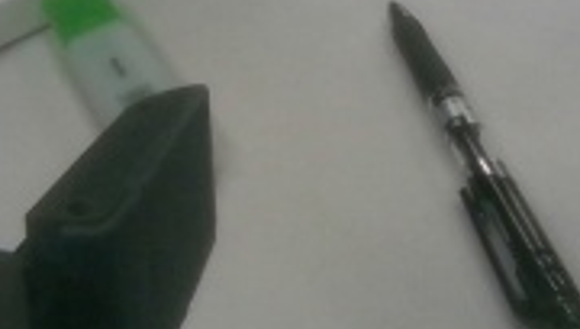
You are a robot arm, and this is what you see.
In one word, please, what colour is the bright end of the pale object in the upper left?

Green

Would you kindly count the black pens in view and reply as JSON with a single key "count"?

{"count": 1}

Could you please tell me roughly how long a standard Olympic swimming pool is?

About 50 metres

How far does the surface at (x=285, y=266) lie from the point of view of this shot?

19.2 cm

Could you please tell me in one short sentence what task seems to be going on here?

The gripper seems to be reaching for small stationery items on a pale surface.

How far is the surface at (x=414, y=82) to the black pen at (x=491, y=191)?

6.0 cm

